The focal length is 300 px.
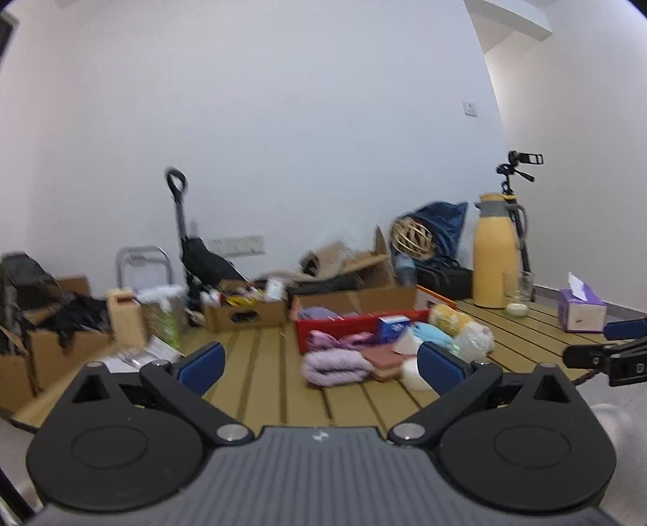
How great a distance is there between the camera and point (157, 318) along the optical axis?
2.042 ft

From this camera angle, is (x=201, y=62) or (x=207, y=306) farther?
(x=201, y=62)

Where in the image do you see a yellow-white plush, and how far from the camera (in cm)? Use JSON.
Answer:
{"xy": [449, 318], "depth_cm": 49.5}

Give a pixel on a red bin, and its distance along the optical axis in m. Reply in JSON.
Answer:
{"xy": [301, 330], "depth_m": 0.541}

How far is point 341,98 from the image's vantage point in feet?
4.173

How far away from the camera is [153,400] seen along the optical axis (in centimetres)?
8.0

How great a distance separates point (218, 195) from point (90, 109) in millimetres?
965

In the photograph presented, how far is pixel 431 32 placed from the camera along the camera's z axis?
1267 mm

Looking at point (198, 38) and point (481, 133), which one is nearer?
point (198, 38)

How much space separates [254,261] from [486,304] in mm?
957

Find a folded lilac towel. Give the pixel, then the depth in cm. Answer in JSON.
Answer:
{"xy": [336, 366], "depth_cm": 42.0}

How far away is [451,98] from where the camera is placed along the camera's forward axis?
1.331 metres

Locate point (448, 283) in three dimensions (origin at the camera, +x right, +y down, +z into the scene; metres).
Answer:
(0.373, 0.037, 0.838)

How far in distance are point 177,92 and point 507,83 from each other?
288.2 centimetres

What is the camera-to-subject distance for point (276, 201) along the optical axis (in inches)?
50.95

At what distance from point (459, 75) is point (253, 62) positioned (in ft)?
3.686

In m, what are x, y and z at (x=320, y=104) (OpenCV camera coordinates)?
(-0.008, -0.775, 1.264)

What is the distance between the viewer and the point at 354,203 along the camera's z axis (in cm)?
133.3

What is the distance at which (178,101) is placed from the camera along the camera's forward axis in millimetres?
1173

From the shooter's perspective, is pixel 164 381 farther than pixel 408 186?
No
